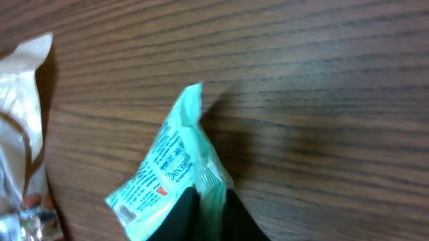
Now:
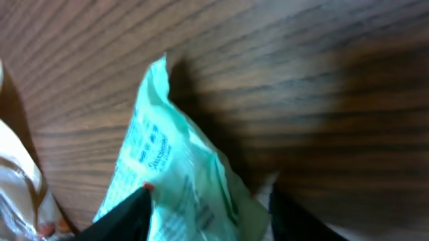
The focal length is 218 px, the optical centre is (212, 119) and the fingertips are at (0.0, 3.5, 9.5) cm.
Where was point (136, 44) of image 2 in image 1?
[197, 69]
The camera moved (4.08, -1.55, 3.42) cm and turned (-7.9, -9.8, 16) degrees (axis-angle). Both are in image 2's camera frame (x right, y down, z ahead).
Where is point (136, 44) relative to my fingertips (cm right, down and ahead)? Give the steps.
In image 1: (197, 69)
Lens distortion: small
With the camera's turn undone = (197, 69) rotated by (7.9, 9.8, -16) degrees = (216, 38)
Shift in x = 216 - 136 = 80 px
Pixels from centre = 216 - 212 = 4 px
Depth = (focal length * move right - pixels from centre * move ahead) / shift = (218 * 4.08 - 4 * 3.42) / 80 = (889.44 - 13.68) / 80 = 875.76 / 80 = 10.9 cm
Right of the camera = (x - centre x) * depth / focal length = (136 - 212) * 10.9 / 218 = -3.8 cm
Down from the camera = (y - centre y) * depth / focal length = (44 - 119) * 10.9 / 218 = -3.8 cm
Offset = (right, down, depth) - fingertips = (-3.8, -3.8, 10.9) - (0.0, 3.5, 9.5) = (-3.8, -7.3, 1.4) cm
Between the fingers? no
